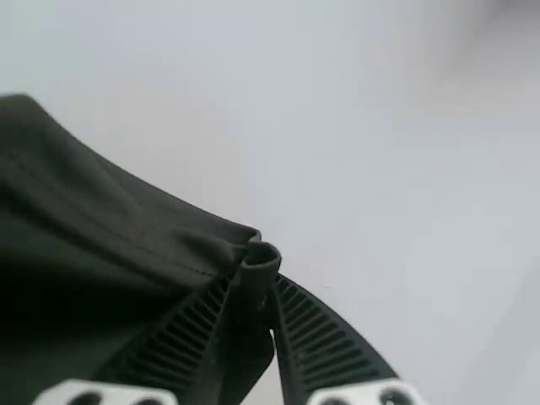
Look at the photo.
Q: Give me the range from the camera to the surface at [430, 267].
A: The camera is separated from the surface at [430, 267] by 580 mm.
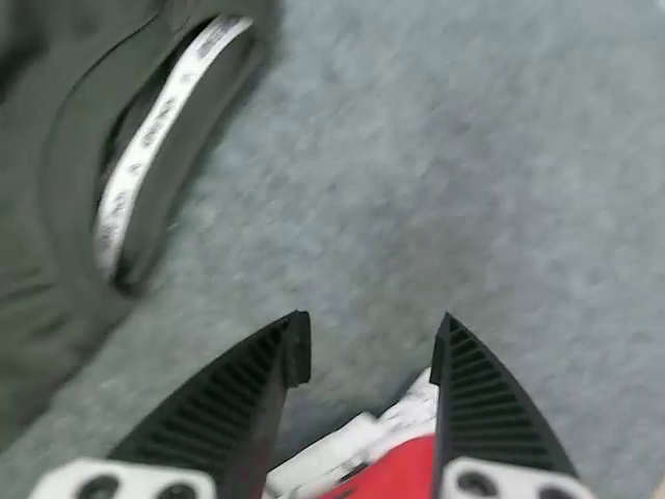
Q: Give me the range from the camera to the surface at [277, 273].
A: The camera is separated from the surface at [277, 273] by 232 mm.
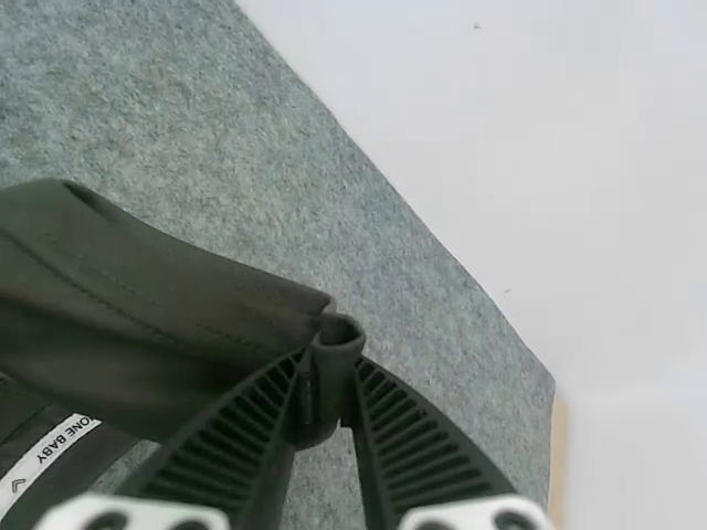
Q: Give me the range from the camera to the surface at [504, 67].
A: The camera is separated from the surface at [504, 67] by 319 mm.
